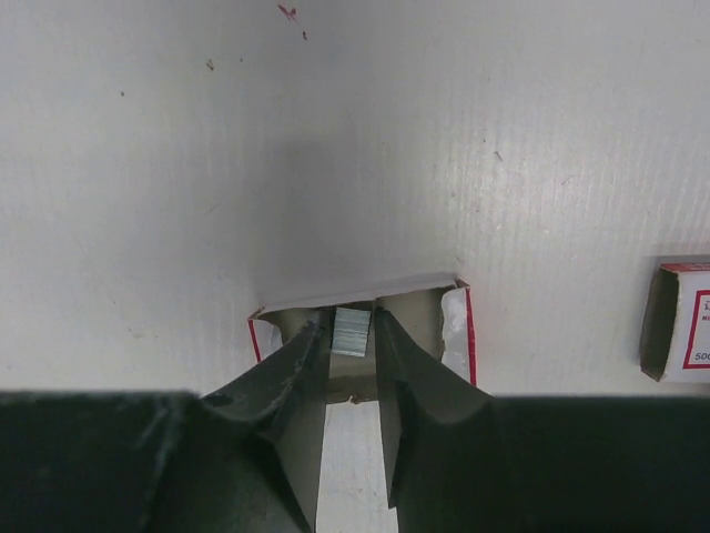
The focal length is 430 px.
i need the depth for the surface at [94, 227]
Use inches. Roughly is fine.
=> It's roughly 6 inches from the lens.
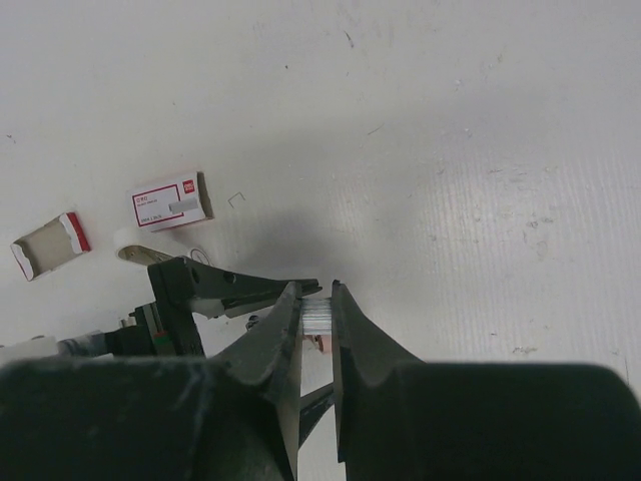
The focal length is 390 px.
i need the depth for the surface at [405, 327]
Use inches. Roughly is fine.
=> It's roughly 12 inches from the lens.
